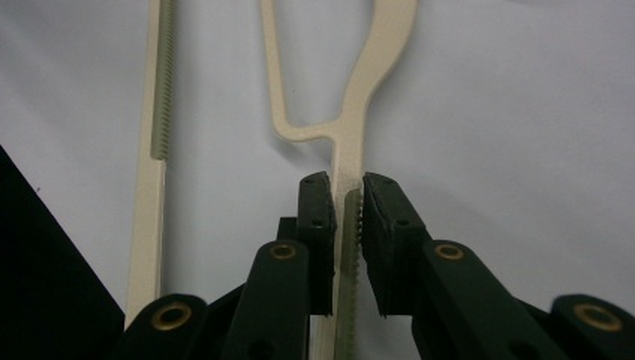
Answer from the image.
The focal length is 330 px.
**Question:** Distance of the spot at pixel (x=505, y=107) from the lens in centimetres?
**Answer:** 13.2 cm

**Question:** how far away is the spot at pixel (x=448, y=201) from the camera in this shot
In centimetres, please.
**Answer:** 12.1 cm

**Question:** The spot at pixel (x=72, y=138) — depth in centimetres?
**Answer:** 14.8 cm

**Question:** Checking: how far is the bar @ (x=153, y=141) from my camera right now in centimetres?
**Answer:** 13.3 cm

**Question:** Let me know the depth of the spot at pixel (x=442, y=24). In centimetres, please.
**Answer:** 14.8 cm

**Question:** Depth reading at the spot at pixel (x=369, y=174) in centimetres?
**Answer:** 9.7 cm

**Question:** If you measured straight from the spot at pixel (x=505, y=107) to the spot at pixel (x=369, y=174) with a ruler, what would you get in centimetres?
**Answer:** 7.6 cm

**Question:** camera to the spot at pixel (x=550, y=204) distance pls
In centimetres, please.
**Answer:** 11.7 cm

